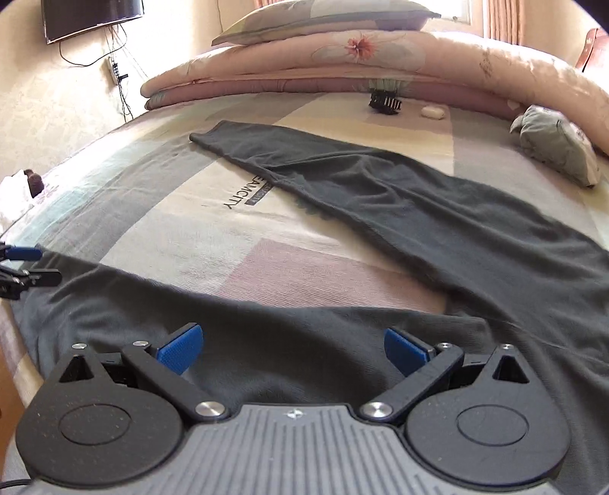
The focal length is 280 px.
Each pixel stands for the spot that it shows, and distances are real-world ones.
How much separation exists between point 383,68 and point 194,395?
799 mm

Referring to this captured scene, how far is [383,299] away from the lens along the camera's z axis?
0.660 ft

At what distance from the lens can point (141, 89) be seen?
1014 mm

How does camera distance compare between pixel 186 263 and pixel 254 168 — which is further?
pixel 254 168

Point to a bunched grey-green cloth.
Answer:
(555, 144)

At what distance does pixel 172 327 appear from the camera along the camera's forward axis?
195 mm

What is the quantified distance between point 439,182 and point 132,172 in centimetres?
52.5

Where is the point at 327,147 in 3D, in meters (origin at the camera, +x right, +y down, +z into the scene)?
(0.048, -0.172, 0.399)

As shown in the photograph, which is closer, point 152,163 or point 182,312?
point 182,312

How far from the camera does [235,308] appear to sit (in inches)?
7.32

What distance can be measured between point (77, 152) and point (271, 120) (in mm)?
856

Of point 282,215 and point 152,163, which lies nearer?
point 282,215

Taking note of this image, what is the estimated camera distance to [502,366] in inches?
2.76

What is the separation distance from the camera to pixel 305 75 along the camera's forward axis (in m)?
0.705

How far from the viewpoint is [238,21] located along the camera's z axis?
26.90 inches

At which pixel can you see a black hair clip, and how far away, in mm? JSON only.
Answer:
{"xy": [385, 101], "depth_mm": 515}

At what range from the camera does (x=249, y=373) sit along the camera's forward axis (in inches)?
6.39

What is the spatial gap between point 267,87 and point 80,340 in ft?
2.865

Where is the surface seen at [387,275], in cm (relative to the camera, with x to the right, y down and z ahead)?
(7.3, 1.0, 21.6)
